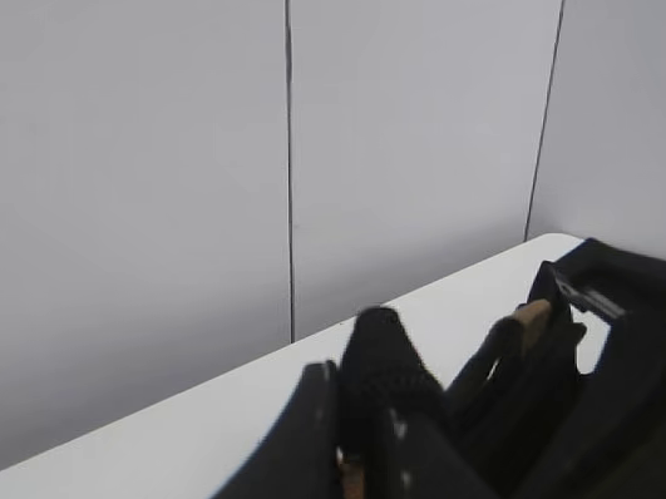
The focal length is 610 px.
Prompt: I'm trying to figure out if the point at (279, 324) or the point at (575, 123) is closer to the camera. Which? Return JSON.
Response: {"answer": "point at (279, 324)"}

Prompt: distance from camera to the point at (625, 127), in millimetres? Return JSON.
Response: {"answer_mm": 825}

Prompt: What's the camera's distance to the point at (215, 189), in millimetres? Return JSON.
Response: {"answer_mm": 595}

